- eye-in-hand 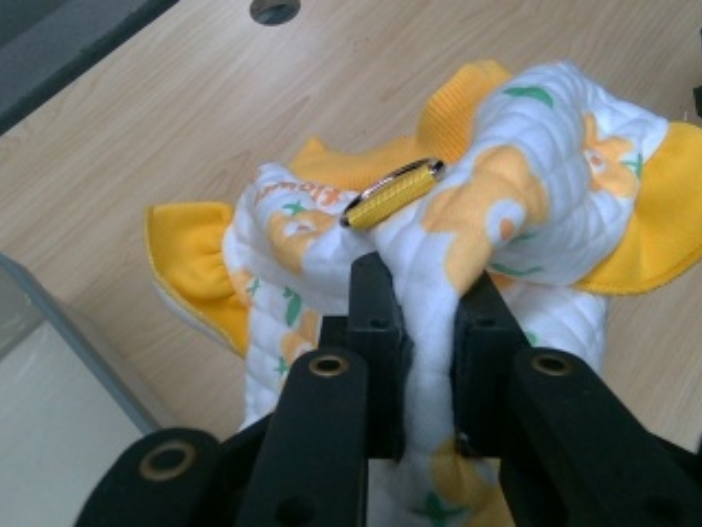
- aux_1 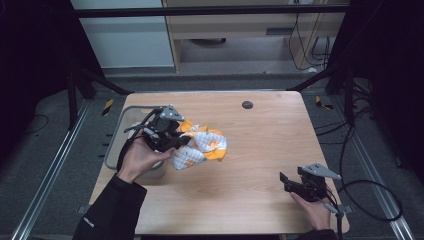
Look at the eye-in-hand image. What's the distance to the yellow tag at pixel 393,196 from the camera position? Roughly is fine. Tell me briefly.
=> 0.11 meters from the camera.
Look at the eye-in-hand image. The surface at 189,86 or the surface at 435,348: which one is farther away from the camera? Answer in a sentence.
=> The more distant is the surface at 189,86.
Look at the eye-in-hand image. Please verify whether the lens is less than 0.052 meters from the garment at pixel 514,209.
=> No.
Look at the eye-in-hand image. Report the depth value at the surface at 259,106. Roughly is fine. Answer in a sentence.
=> That's 0.41 meters.
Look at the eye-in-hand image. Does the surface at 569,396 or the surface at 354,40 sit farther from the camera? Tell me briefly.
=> Farther: the surface at 354,40
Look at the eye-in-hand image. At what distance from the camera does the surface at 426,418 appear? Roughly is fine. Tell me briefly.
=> Approximately 0.08 meters.
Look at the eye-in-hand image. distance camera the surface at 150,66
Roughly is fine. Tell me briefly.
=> Somewhere near 0.44 meters.
